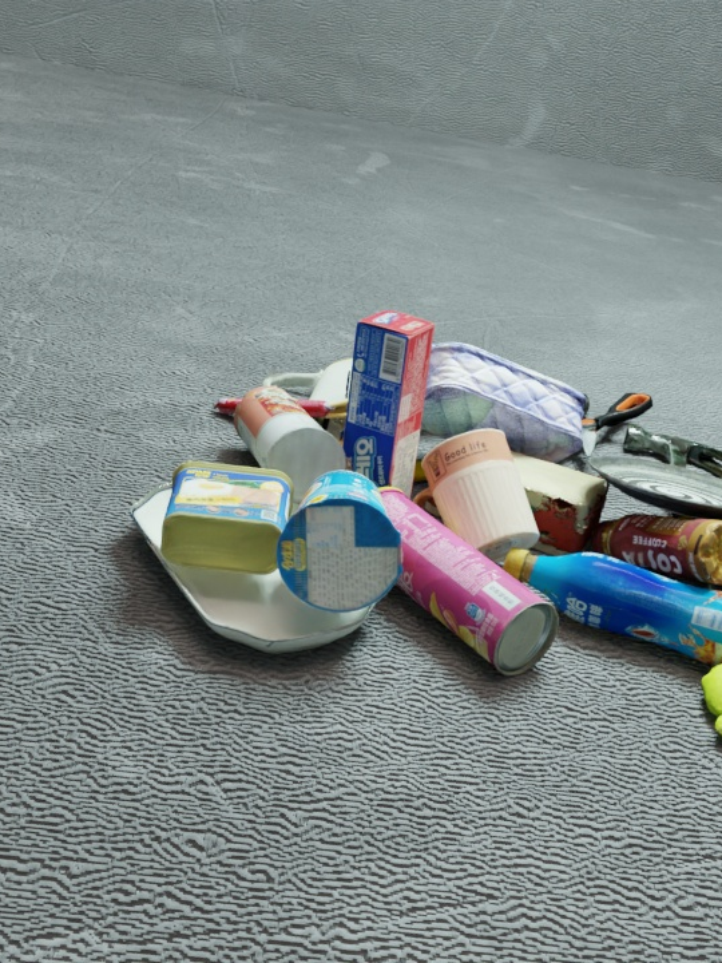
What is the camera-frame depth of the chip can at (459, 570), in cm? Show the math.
Edge pixels: (381, 499), (558, 628)
Physical span parallel to the image plane: about 18.7 cm
Span in pixels = sqrt((558 - 381)^2 + (628 - 499)^2) = 219 px
Focal length: about 1230 px
Distance = focal length * physical span / span in pixels = 1230 * 18.7 / 219 = 105.0 cm
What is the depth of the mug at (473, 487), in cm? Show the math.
Edge pixels: (458, 434), (502, 561)
Physical span parallel to the image plane: about 12.5 cm
Span in pixels = sqrt((502 - 458)^2 + (561 - 434)^2) = 134 px
Distance = focal length * physical span / span in pixels = 1230 * 12.5 / 134 = 114.7 cm
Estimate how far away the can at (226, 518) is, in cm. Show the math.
Edge pixels: (166, 509), (285, 524)
Physical span parallel to the image plane: about 10.0 cm
Span in pixels = sqrt((285 - 166)^2 + (524 - 509)^2) = 120 px
Distance = focal length * physical span / span in pixels = 1230 * 10.0 / 120 = 102.5 cm
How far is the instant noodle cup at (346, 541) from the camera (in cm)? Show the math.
Edge pixels: (340, 470), (340, 612)
Physical span parallel to the image plane: about 11.6 cm
Span in pixels = 612 - 470 = 142 px
Distance = focal length * physical span / span in pixels = 1230 * 11.6 / 142 = 100.5 cm
